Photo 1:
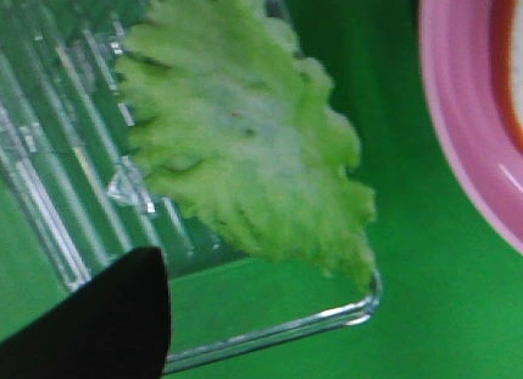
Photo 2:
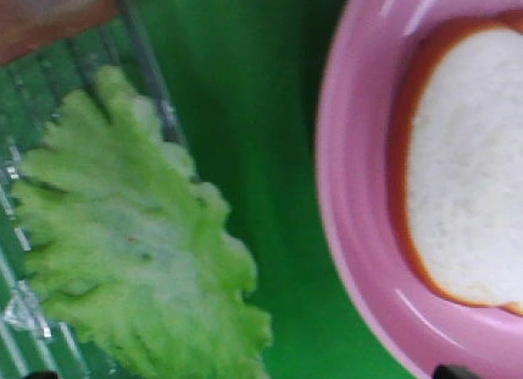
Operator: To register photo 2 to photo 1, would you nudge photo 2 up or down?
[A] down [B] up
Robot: B
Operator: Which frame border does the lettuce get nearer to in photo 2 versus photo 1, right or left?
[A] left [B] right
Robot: A
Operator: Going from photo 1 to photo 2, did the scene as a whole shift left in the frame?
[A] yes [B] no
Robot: A
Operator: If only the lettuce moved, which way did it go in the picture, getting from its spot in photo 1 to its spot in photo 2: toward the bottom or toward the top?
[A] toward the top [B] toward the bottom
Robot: B
